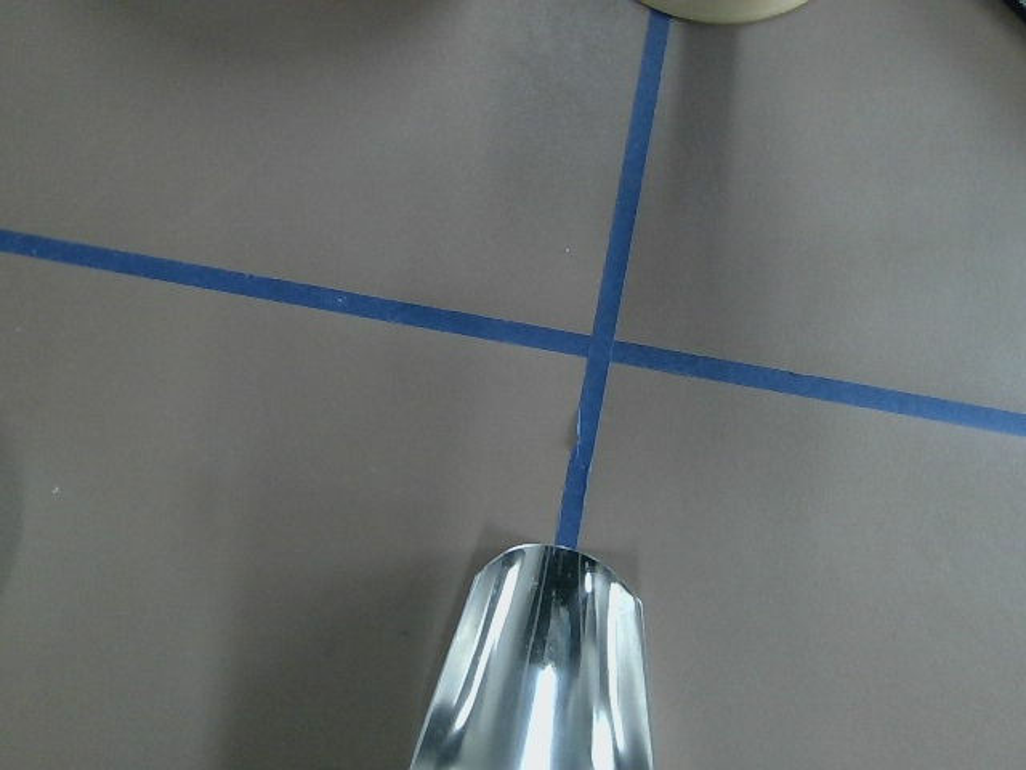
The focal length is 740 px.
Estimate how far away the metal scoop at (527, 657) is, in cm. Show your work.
True size: about 8.2 cm
Opposite edges: (446, 657), (645, 657)
Size in pixels = 645 - 446 = 199 px
Depth = focal length * true size / size in pixels = 740 * 8.2 / 199 = 30.5 cm
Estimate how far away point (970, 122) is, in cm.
33.8
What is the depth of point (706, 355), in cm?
33.0
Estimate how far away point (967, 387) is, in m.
0.331
